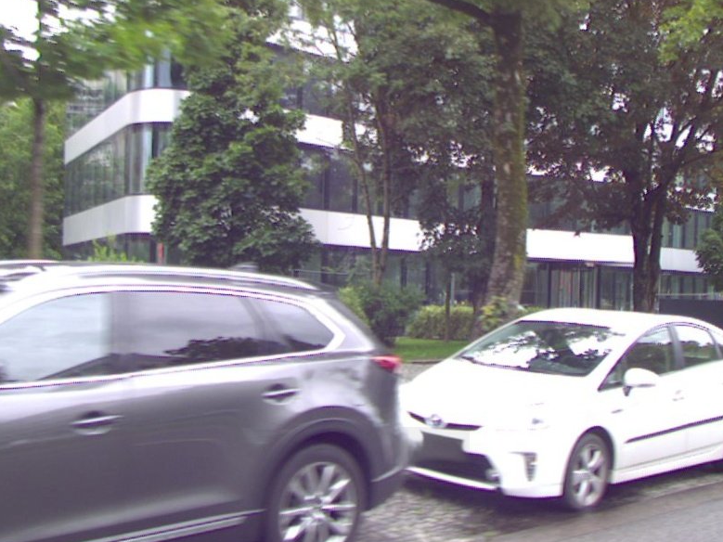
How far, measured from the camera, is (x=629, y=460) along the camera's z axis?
25.1ft

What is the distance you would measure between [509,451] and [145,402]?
3.37m

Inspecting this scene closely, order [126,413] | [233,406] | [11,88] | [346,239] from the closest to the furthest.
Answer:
[126,413]
[233,406]
[11,88]
[346,239]

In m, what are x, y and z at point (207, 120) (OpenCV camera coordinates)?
(-4.20, -3.92, 24.86)

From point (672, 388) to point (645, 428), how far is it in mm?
512

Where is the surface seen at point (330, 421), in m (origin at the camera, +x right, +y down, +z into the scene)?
(-0.18, 0.82, 5.18)

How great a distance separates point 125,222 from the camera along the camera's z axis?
2975 centimetres

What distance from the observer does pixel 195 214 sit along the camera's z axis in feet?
79.4

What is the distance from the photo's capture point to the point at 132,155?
1176 inches

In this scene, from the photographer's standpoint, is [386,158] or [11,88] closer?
[11,88]

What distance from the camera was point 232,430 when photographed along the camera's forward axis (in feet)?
15.7

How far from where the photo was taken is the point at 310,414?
5.18m

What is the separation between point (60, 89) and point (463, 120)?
11580 mm

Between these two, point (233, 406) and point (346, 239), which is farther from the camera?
point (346, 239)

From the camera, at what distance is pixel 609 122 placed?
19.7 m

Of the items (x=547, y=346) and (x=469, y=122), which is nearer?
(x=547, y=346)

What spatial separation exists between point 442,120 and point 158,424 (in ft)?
44.5

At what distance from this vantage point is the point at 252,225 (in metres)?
26.9

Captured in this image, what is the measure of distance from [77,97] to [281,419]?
3689 mm

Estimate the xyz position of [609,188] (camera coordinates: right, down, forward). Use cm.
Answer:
(784, -251, 3011)

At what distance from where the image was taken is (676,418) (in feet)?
26.6

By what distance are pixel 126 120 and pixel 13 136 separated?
1751 cm

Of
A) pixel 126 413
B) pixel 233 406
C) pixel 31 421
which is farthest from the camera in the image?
pixel 233 406
